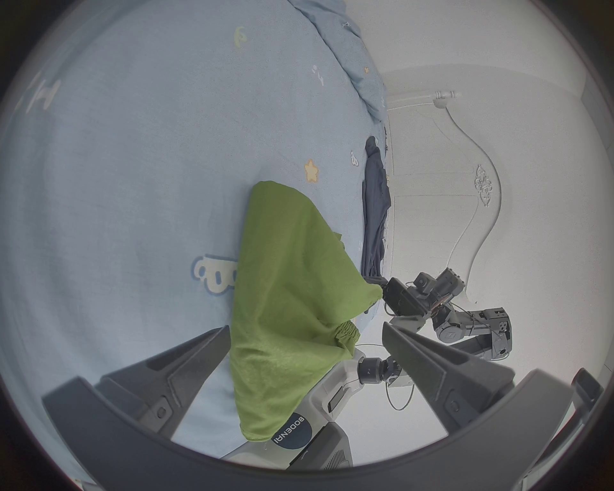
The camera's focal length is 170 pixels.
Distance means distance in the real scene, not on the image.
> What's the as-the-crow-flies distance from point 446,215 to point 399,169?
roughly 37 cm
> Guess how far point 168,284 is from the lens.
roughly 10 cm
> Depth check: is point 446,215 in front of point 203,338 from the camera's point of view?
no
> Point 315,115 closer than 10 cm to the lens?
no
